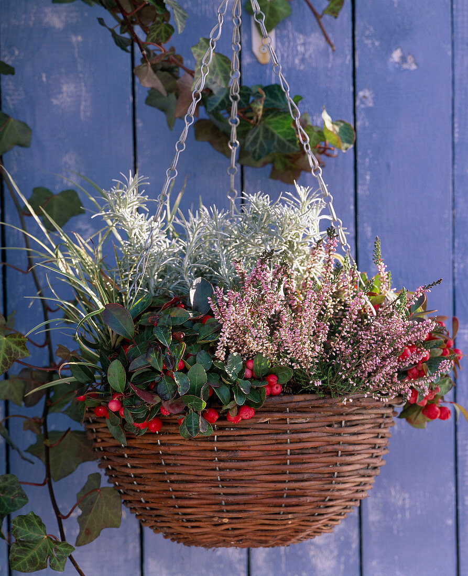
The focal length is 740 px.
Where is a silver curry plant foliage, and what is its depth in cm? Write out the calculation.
Position in the image: (206, 236)
Edges: (106, 231), (322, 233)
Size in pixels = sqrt((322 - 106)^2 + (233 - 231)^2) = 216 px
Actual size: about 22.6 cm
Depth = focal length * actual size / size in pixels = 740 * 22.6 / 216 = 77.4 cm
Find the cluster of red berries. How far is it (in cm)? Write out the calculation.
Position in the image: (429, 405)
Edges: (411, 391), (449, 418)
Size in pixels = sqrt((449 - 411)^2 + (418 - 391)^2) = 47 px
Actual size: about 4.9 cm
Depth = focal length * actual size / size in pixels = 740 * 4.9 / 47 = 77.1 cm
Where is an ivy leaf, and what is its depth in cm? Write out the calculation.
Position in the image: (97, 510)
Edges: (88, 543), (100, 474)
Size in pixels = sqrt((100 - 88)^2 + (543 - 474)^2) = 70 px
Actual size: about 7.4 cm
Depth = focal length * actual size / size in pixels = 740 * 7.4 / 70 = 78.2 cm
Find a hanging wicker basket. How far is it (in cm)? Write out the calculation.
Position in the image: (251, 471)
Edges: (117, 489), (387, 450)
Size in pixels = sqrt((387 - 117)^2 + (489 - 450)^2) = 273 px
Actual size: about 25.0 cm
Depth = focal length * actual size / size in pixels = 740 * 25.0 / 273 = 67.8 cm
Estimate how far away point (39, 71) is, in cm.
97.1
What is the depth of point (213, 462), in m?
0.664
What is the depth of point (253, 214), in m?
0.765
